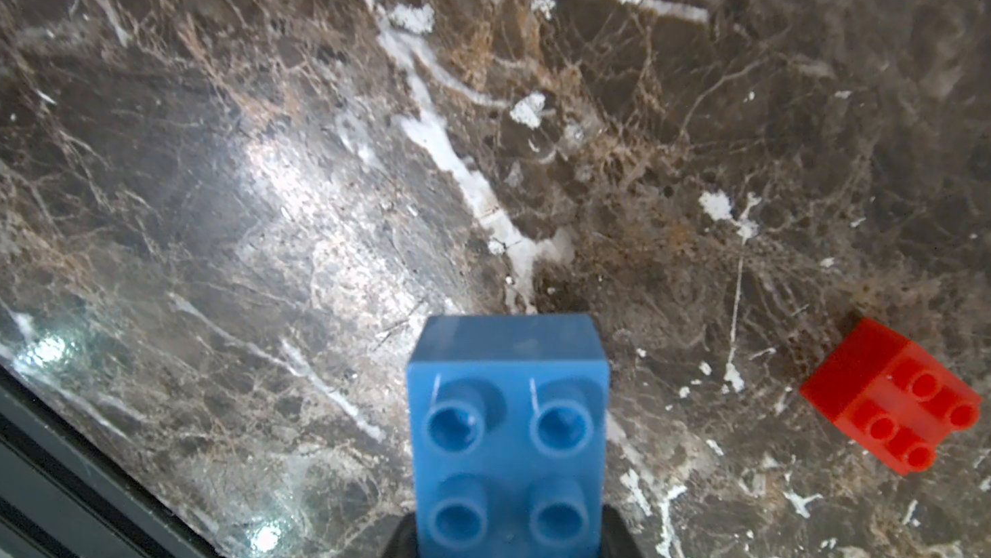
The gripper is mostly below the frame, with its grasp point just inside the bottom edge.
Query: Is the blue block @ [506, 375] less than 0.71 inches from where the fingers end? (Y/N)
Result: N
